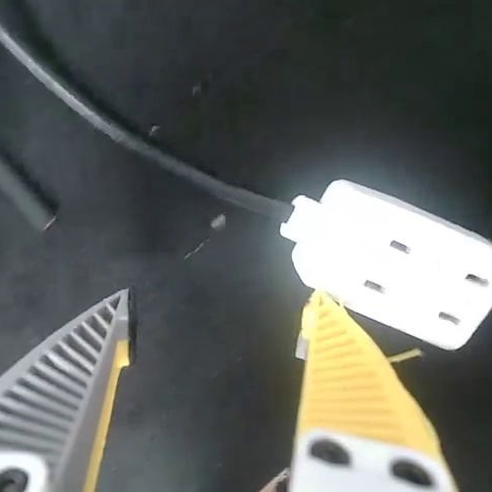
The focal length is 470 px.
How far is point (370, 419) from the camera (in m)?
0.081
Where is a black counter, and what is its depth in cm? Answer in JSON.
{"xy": [203, 62], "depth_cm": 12.2}
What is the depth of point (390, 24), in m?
0.118
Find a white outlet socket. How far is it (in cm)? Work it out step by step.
Position in the image: (398, 271)
Edge pixels: (369, 318), (417, 208)
Span in the image = √((417 - 369)² + (318 - 208)²) = 120 px
True span ≈ 3.3 cm
Distance from the camera = focal length · true span / span in the image = 470 · 3.3 / 120 = 12.9 cm
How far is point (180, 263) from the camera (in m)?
0.141
